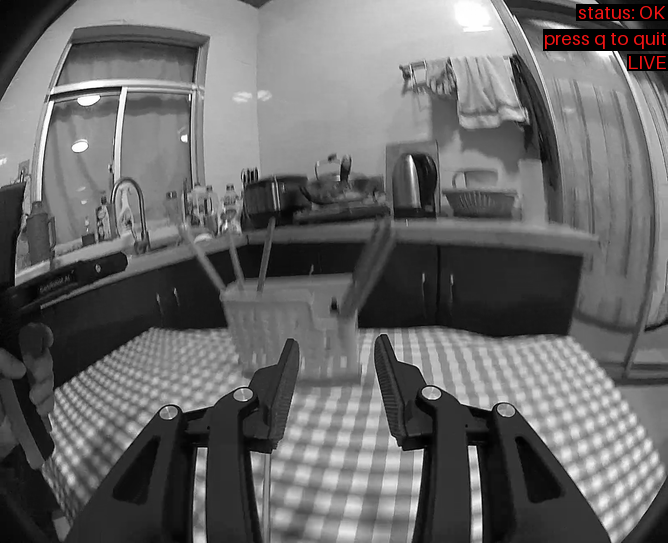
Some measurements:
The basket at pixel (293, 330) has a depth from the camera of thirty-two centimetres.
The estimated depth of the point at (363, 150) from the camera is one hundred seventeen centimetres.
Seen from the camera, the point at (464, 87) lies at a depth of seventy-two centimetres.
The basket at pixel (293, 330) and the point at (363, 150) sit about one hundred fourteen centimetres from each other.
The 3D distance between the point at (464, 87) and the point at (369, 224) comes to seventy-seven centimetres.
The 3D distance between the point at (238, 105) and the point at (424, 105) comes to one hundred twenty-four centimetres.
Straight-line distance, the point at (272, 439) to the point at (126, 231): one hundred forty-four centimetres.
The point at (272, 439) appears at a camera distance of six centimetres.
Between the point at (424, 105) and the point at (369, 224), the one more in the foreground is the point at (369, 224).
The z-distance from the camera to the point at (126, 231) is ninety-eight centimetres.
